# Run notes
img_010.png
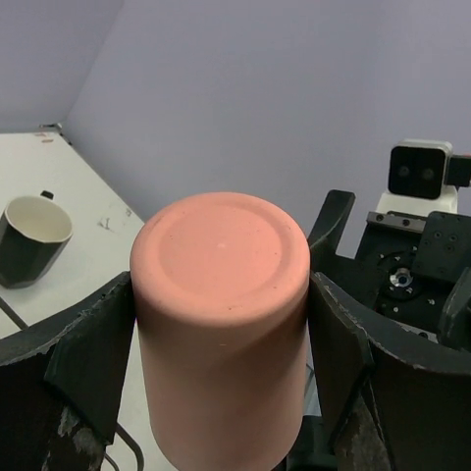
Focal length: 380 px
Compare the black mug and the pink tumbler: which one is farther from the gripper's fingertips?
The black mug

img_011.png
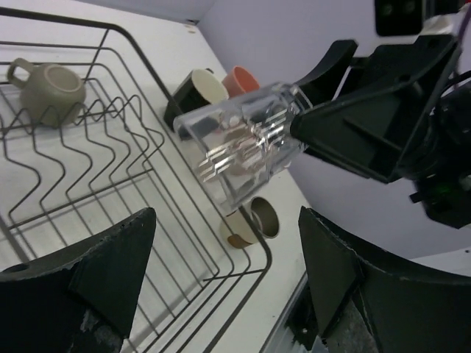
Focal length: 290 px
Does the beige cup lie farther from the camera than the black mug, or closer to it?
Closer

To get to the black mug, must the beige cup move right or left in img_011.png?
Right

